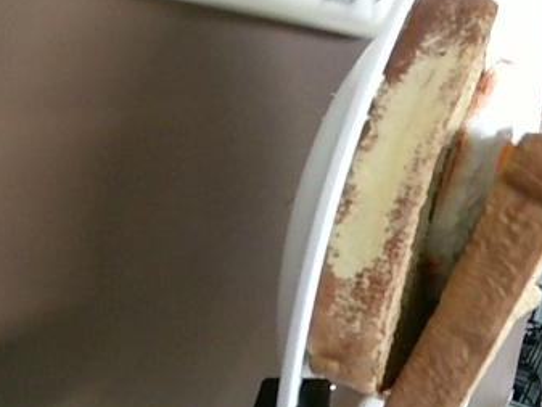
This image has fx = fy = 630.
The vector from the surface at (272, 29) to the surface at (449, 319) has a length of 13.4 cm.
The vector from the surface at (42, 158) to the surface at (320, 258) has a length of 8.8 cm.
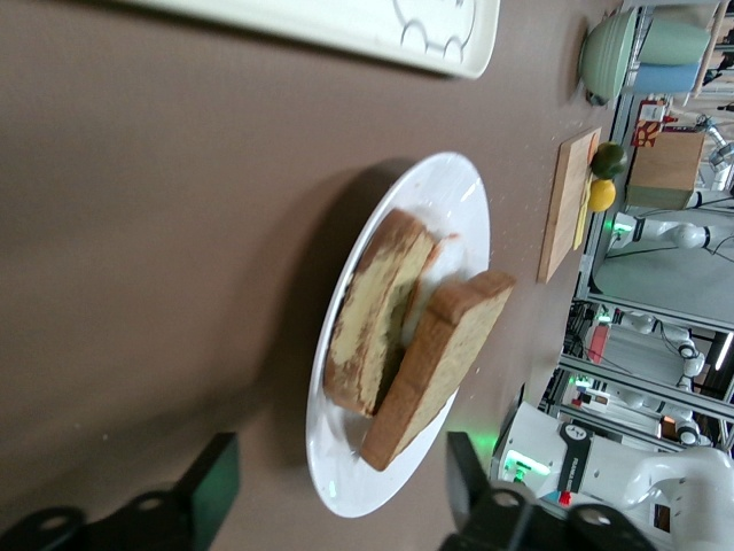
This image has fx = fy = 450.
The vector from the surface at (420, 349) to the surface at (475, 327) has a length of 5.3 cm.
The vector from the surface at (367, 359) to the surface at (311, 503) has a length of 13.5 cm.
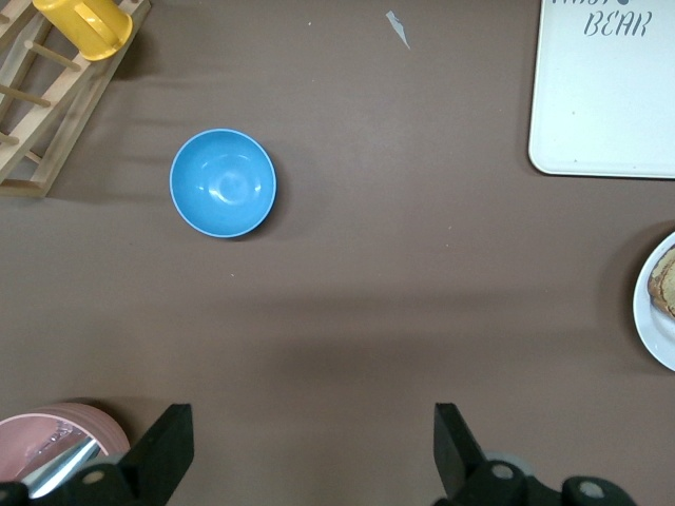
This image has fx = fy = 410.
The vector from the surface at (553, 219) to the surface at (259, 28) has a length of 46.8 cm.
The vector from the surface at (397, 212) to the surface at (120, 372) has a length of 46.2 cm.
